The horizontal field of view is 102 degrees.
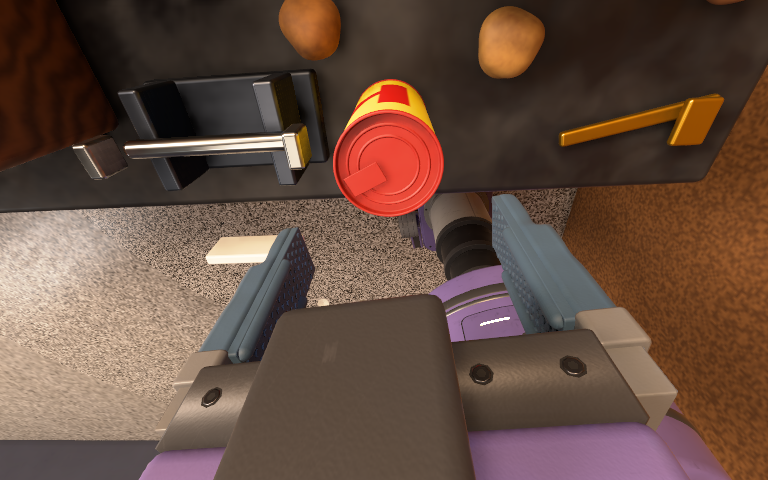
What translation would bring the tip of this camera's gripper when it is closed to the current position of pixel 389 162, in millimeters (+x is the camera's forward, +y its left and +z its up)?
(33, 3, 45)

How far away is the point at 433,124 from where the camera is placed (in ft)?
0.965

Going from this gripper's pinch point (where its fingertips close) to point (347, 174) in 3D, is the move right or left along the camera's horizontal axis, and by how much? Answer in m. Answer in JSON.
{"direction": "left", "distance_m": 0.029}

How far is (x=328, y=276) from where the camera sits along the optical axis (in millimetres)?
1655

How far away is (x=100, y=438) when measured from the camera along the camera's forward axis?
2858mm

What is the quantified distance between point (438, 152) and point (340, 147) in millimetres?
59

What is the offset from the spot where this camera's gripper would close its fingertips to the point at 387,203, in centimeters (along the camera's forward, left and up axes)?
(4.8, 0.4, 2.2)

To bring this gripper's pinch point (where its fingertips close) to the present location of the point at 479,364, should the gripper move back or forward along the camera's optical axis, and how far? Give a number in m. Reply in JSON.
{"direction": "back", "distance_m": 0.093}

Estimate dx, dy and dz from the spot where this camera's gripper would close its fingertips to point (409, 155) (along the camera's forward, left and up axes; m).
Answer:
(0.030, -0.009, 0.049)

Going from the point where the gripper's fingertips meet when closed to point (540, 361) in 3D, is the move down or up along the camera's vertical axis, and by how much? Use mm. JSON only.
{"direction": "down", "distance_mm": 27}

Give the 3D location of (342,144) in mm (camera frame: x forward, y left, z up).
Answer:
(186, 25, 57)

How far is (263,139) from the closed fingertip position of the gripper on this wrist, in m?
0.135

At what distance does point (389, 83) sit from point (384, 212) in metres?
0.120

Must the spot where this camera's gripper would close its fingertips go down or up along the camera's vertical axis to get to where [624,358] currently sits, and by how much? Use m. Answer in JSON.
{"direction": "down", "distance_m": 0.029}

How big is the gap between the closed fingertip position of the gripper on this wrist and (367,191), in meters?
0.056

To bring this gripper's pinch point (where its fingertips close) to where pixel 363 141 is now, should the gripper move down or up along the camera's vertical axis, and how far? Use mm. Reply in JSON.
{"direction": "up", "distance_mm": 56}

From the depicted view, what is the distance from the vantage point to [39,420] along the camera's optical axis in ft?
8.828

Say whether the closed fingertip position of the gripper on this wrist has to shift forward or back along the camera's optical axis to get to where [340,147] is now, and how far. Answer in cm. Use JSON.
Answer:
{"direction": "forward", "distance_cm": 2.8}

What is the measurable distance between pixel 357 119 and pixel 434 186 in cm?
6.2

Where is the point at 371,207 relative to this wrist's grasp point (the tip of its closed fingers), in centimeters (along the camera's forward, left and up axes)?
(5.1, 1.5, 2.0)
